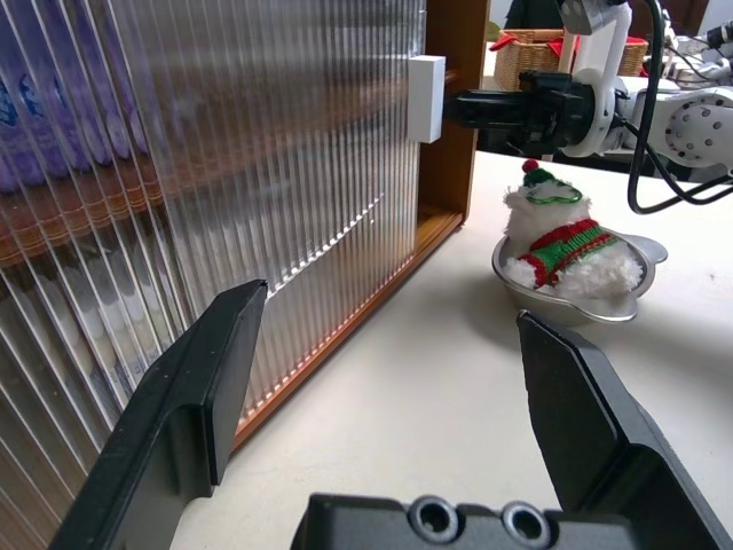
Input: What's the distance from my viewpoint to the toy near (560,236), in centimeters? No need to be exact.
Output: I'd say 34 centimeters.
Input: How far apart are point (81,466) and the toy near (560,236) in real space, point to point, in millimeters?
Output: That's roughly 327 millimeters.
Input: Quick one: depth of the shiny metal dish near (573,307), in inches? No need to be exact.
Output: About 13 inches from the camera.
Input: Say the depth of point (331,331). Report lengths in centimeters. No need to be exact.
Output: Looks like 31 centimeters.
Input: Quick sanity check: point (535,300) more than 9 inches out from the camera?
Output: yes
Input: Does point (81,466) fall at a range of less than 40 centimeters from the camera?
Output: yes
